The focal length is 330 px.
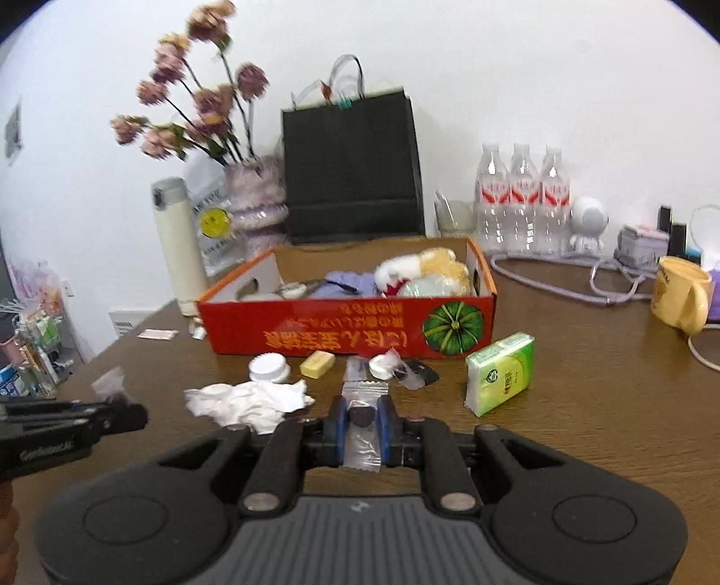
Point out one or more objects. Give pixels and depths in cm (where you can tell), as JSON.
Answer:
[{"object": "yellow mug", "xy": [682, 295]}, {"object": "red cardboard box", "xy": [347, 333], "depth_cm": 33.5}, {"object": "white ridged lid", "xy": [269, 368], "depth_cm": 32.4}, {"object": "yellow block", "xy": [317, 363], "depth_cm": 33.0}, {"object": "green tissue pack", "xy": [502, 374], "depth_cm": 24.2}]

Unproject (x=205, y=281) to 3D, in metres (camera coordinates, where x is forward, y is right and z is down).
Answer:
(0.516, -0.261, -0.073)

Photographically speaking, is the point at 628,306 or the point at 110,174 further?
the point at 110,174

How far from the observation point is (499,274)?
52.3cm

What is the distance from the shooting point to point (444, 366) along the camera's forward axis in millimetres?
320

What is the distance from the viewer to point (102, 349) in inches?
49.76

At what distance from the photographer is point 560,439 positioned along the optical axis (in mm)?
214

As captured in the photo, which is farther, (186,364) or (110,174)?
(110,174)

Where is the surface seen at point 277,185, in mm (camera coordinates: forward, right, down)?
(625, -170, -284)

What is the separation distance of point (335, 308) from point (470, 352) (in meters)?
0.139

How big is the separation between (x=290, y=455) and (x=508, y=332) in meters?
0.343

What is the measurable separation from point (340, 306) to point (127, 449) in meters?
0.257

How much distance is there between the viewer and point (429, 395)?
28.6 centimetres

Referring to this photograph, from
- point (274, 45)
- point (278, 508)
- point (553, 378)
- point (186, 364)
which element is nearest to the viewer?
point (278, 508)

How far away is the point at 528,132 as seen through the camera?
517mm

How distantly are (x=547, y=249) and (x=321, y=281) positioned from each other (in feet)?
1.504

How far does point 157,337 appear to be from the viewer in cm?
45.4

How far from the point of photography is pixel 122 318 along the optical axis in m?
1.093
